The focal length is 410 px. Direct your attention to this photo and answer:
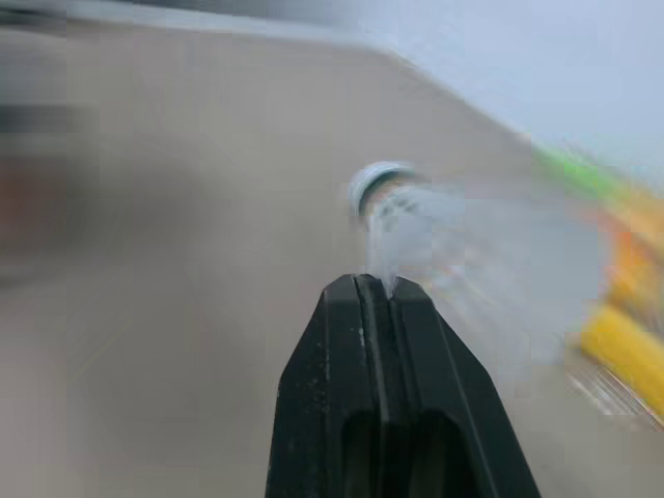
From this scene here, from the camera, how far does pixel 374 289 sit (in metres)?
0.080

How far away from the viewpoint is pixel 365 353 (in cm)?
6.5

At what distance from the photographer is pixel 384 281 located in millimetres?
92

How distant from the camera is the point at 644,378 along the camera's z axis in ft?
0.878

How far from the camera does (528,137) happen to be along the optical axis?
1.924ft

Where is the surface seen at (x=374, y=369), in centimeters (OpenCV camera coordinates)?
(0.7, 1.8, 6.3)

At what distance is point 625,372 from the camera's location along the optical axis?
274 mm

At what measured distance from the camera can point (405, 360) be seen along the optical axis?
0.064 metres

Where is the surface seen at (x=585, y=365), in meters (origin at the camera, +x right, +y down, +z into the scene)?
(0.179, 0.080, 0.282)

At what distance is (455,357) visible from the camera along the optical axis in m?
0.065

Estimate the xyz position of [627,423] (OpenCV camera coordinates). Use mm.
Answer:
(191, 111, 259)

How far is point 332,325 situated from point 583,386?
27.6 centimetres

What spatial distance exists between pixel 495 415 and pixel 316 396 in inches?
1.03

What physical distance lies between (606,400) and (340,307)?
282 millimetres

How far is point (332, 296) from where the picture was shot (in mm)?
77
